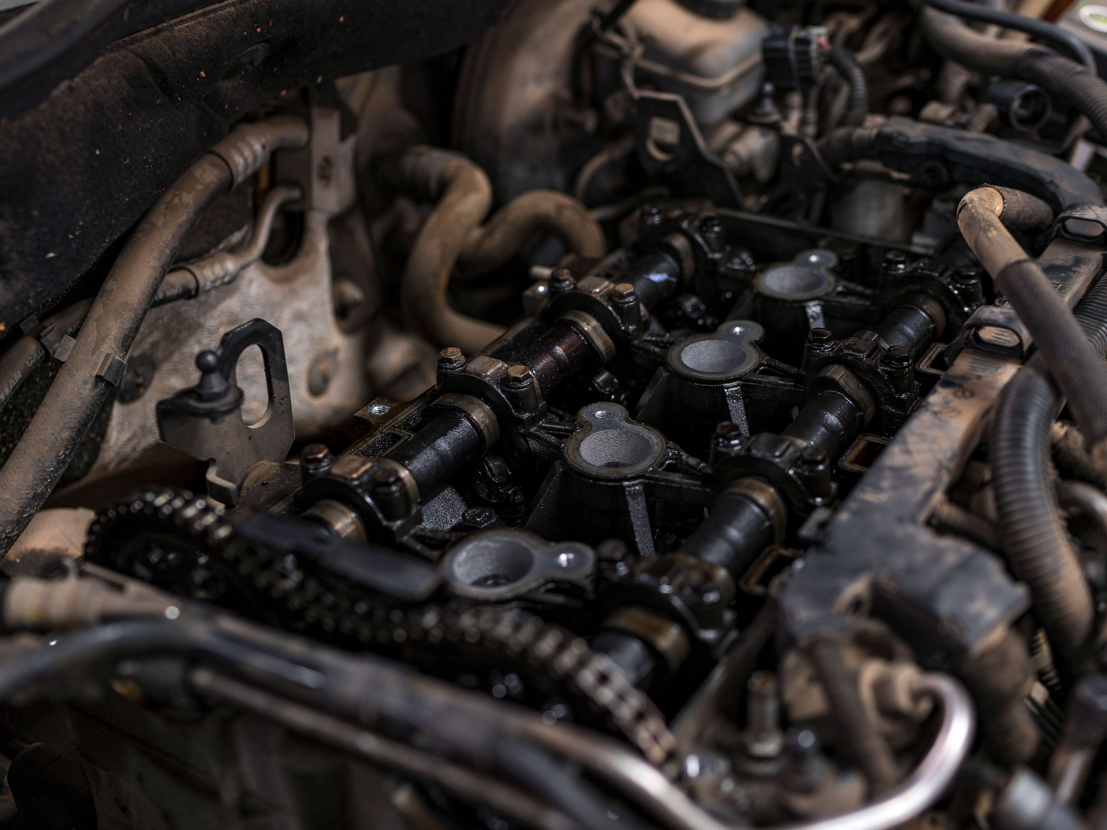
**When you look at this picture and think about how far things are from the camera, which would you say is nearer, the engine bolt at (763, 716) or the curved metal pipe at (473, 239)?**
engine bolt

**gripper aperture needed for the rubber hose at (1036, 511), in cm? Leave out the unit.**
2.8

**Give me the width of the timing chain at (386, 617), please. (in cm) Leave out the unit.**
2.3

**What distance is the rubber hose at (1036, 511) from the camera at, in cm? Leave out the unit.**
68.6

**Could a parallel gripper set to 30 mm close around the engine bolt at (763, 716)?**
Yes.

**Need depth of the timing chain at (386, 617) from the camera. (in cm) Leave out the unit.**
69.3

